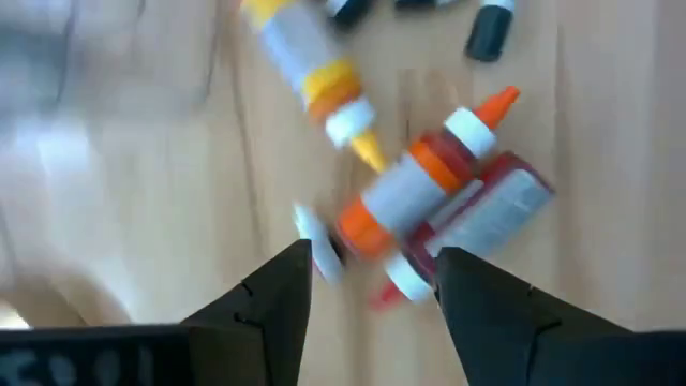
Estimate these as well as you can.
Determine how far the end effector tips are from the orange-capped bottle at x=413, y=193. Roughly is fine. About 0.08 m
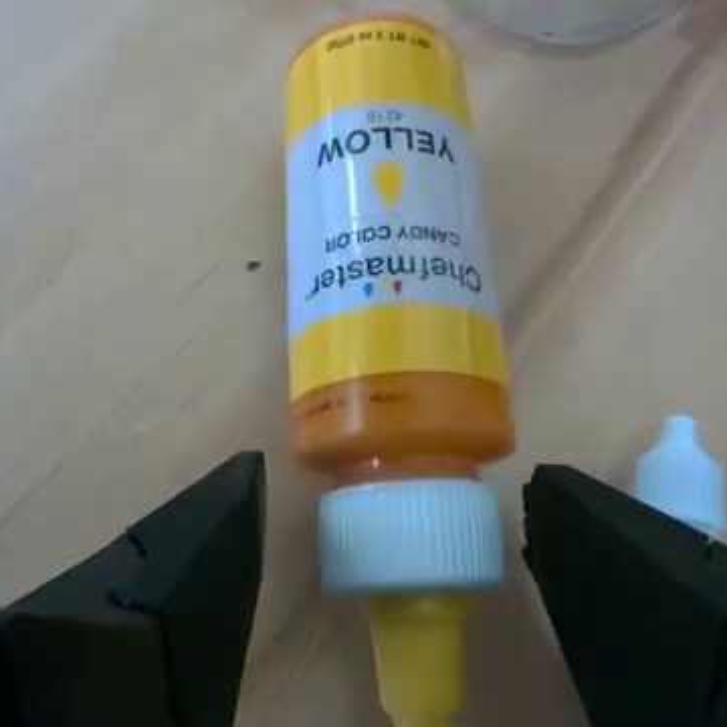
Determine how far the end effector tips are from the yellow bottle at x=392, y=263. Roughly is fine. About 0.04 m
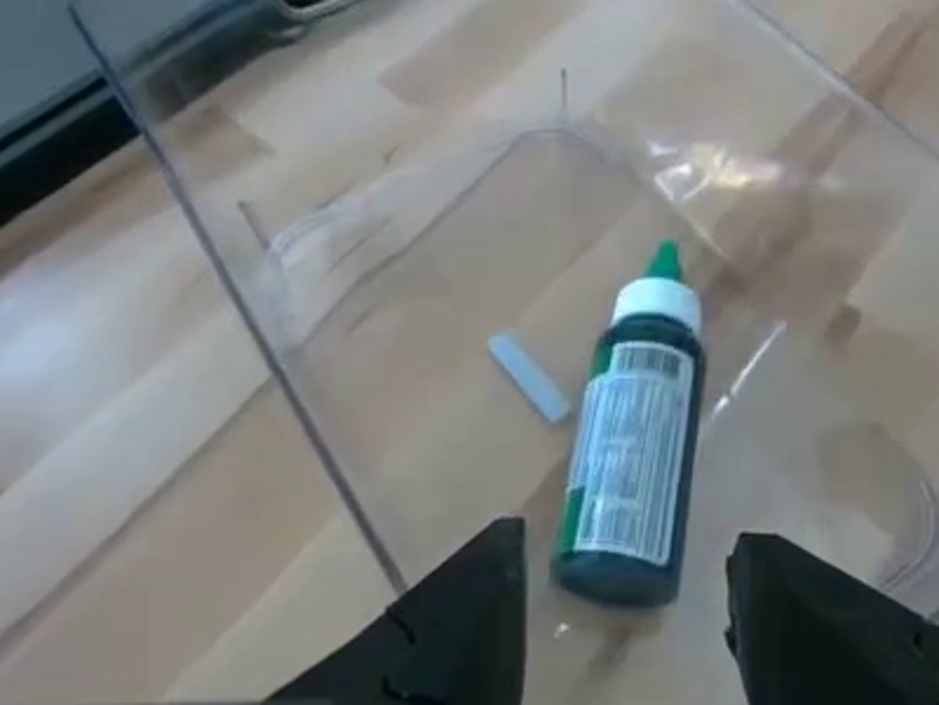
Determine how far the end effector tips are from the dark food coloring bottle at x=632, y=440. Roughly is fine. About 0.10 m
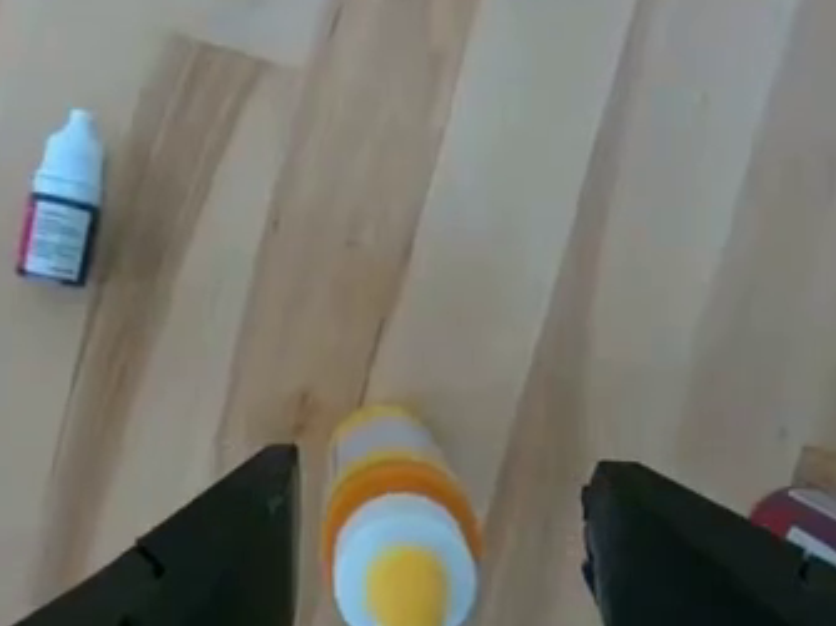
Determine how far the end effector tips are from the white-capped bottle at x=61, y=203. Roughly is fine. About 0.15 m
